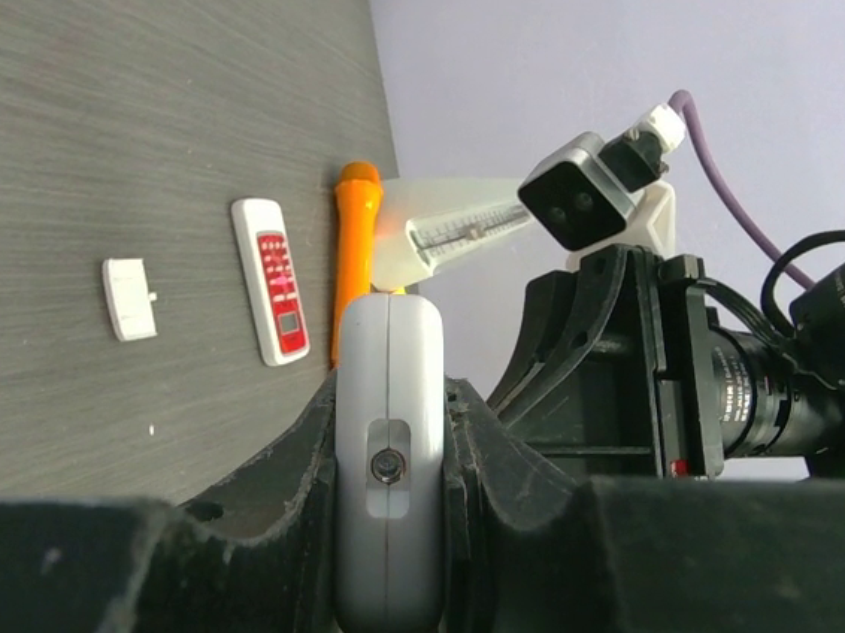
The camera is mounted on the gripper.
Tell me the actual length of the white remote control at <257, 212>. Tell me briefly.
Tip to tip, the white remote control at <257, 212> measures about 5.2 in.
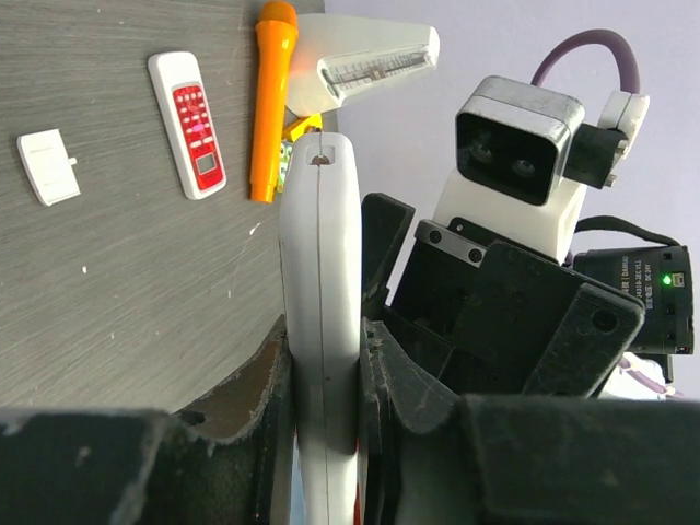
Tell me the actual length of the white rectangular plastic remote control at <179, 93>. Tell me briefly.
Tip to tip, the white rectangular plastic remote control at <179, 93> measures about 5.2 in.
